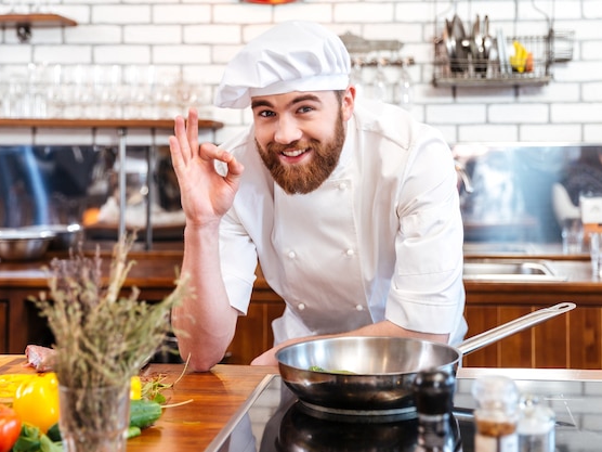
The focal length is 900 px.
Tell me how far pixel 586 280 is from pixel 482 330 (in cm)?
47

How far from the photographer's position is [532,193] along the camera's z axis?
4.37 m

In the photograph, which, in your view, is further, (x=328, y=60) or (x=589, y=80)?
(x=589, y=80)

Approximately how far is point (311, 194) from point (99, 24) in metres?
2.38

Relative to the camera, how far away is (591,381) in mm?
1960

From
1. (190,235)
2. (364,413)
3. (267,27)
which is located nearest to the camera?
(364,413)

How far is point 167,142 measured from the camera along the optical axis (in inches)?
179

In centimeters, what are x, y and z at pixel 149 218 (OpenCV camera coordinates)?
(-76, -4, 452)

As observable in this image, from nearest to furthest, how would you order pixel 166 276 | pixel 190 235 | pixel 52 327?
pixel 52 327, pixel 190 235, pixel 166 276

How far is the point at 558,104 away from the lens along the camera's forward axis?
14.3 feet

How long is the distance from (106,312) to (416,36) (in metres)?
3.49

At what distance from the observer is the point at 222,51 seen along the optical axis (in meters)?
4.49

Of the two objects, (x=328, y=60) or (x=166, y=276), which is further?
(x=166, y=276)

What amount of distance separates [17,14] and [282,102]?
2.51m

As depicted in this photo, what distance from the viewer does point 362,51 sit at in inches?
171

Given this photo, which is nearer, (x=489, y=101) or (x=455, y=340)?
(x=455, y=340)

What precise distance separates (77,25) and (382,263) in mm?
2562

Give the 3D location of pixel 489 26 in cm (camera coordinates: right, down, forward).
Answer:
(92, -97, 438)

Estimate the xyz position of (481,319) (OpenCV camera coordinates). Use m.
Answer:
(0.72, 0.37, 3.61)

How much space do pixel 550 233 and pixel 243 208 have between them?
7.24ft

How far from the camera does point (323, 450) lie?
149cm

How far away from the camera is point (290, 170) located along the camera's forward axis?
2.44 m

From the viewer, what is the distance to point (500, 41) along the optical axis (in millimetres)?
4215
